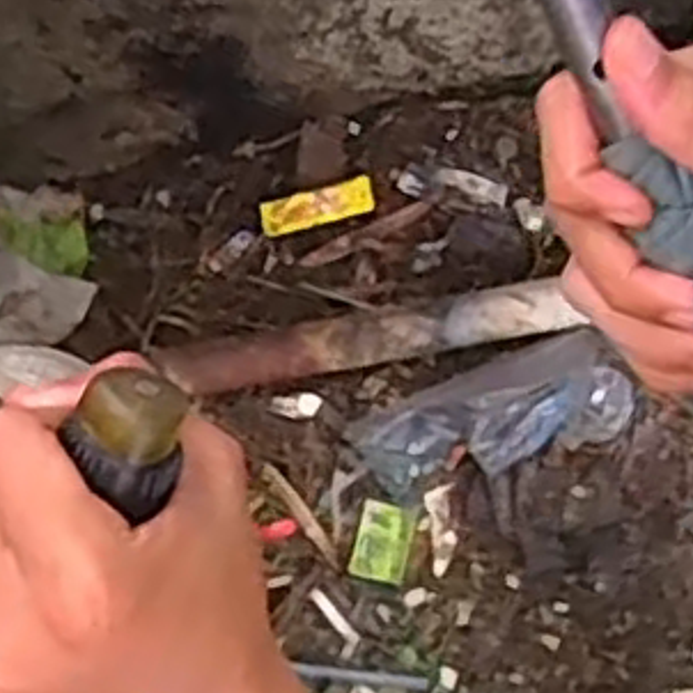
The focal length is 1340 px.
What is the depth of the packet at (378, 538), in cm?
143.0
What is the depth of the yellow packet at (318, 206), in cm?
153.2
